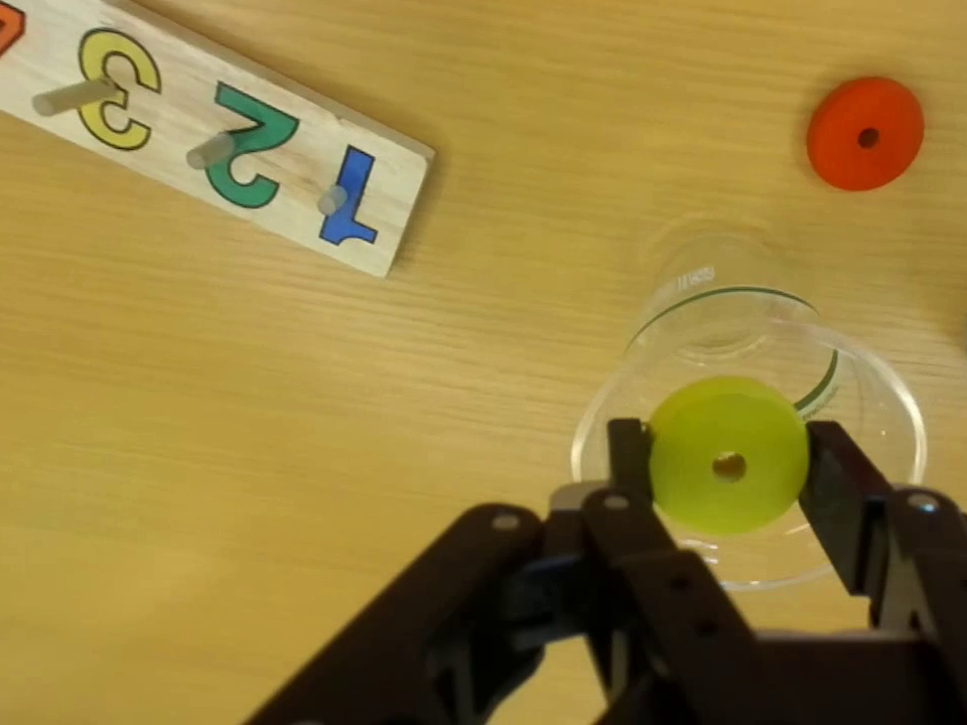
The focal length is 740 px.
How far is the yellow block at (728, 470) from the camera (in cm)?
17.2
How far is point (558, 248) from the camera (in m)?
0.287
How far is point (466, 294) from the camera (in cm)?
30.1
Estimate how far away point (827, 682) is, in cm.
8.8
